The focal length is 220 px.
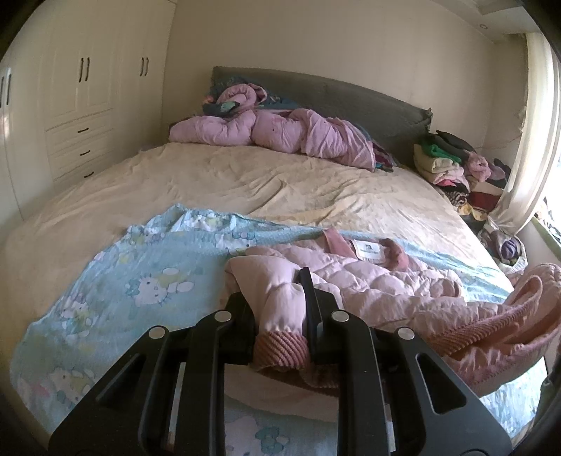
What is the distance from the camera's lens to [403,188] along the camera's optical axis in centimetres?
111.6

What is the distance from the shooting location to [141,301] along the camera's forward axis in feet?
1.03

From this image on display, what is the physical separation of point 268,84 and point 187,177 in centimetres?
138.7

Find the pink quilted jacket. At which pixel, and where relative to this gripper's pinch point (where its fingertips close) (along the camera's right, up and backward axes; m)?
[386, 281], offset (0.192, -0.069, -0.217)

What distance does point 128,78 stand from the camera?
1336 millimetres

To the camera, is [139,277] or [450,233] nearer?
[139,277]

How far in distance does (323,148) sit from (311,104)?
2.472 feet

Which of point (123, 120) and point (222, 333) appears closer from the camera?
point (222, 333)

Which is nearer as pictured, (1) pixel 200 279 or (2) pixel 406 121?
(1) pixel 200 279

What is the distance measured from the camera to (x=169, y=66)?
5.769 ft

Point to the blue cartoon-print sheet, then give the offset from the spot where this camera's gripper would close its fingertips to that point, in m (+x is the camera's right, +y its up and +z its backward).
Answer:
(147, 267), offset (-0.275, -0.055, -0.251)

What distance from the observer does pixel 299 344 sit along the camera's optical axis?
0.228 feet

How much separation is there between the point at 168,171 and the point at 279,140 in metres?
0.70

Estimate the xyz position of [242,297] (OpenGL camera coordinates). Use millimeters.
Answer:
(-17, -33, -92)

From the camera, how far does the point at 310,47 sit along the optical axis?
1545 mm

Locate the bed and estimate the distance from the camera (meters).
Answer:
(245, 182), 0.825 meters

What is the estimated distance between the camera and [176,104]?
202.1 centimetres

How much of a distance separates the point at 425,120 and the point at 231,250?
2100mm

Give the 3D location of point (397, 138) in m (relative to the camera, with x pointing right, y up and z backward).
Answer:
(1.072, 0.783, -1.650)

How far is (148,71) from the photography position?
1.55m
